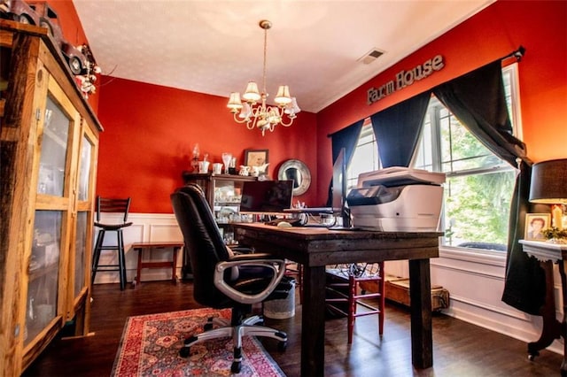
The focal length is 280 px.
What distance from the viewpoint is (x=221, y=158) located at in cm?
444

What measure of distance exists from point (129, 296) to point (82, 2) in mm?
2947

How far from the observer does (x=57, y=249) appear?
1422 millimetres

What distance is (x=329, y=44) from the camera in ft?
10.3

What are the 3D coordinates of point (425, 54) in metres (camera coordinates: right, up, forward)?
(1.54, 1.45, 3.03)

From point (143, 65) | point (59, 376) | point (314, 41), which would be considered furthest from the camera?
point (143, 65)

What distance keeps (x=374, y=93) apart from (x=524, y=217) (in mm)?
2289

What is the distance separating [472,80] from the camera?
2.51 meters

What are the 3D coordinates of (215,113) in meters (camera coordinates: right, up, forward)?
(-1.08, 1.19, 4.47)

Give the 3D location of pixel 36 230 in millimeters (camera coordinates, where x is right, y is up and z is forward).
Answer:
(-1042, -178, 1186)

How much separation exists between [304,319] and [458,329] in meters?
1.70

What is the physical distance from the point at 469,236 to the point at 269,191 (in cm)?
198

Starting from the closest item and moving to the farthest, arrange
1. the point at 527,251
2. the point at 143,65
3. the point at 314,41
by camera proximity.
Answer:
the point at 527,251 → the point at 314,41 → the point at 143,65

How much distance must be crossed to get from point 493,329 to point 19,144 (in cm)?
318

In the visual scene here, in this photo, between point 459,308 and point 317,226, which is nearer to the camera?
point 317,226

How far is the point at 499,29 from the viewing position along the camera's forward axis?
2391mm

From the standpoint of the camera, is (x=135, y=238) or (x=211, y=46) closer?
(x=211, y=46)

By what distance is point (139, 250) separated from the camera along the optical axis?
355 cm

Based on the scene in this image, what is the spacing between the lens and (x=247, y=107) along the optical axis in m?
2.98

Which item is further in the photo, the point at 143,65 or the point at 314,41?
the point at 143,65

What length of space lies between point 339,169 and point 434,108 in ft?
6.23

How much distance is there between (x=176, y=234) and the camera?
4.10 metres

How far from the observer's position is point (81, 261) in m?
1.93
